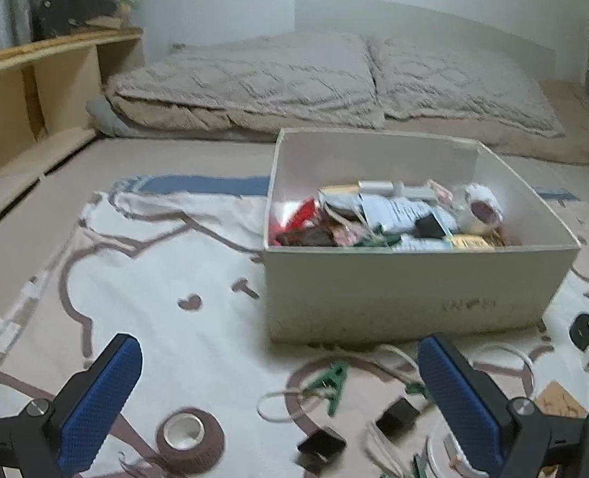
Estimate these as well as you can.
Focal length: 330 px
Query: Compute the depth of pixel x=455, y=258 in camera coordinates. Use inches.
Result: 9.0in
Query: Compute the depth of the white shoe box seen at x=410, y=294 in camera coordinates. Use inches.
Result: 10.0in
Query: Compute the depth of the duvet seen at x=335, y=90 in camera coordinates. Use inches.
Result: 30.0in
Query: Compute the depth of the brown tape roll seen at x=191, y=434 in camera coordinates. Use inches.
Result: 7.3in
